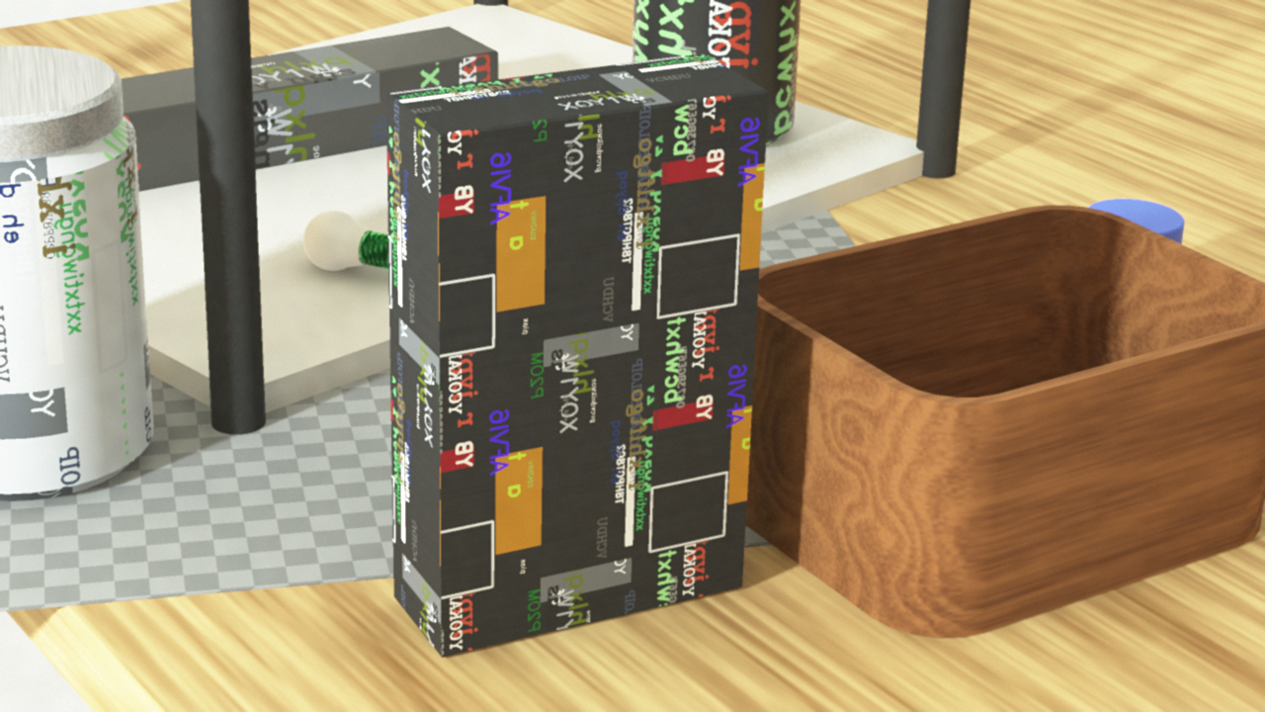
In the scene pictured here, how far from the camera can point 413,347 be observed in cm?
69.9

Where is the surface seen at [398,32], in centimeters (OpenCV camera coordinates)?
(-12.3, -17.0, 125.9)

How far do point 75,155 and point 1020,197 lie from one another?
485 mm

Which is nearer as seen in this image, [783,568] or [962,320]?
[783,568]

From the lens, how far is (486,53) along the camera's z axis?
111.1 centimetres

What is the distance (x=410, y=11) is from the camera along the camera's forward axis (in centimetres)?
133.7

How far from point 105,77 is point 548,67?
447 mm

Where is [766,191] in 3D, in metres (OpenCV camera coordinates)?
(0.059, -0.073, 1.060)

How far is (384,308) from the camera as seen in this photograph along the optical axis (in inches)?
36.67

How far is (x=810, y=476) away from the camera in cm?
76.5

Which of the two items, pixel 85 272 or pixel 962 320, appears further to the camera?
pixel 962 320

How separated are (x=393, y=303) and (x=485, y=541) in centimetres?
7.6

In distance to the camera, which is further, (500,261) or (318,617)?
(318,617)

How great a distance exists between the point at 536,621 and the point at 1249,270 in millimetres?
429

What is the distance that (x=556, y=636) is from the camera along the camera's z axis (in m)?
0.738

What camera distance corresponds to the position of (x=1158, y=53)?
130.4 centimetres

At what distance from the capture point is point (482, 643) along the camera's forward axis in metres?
0.727
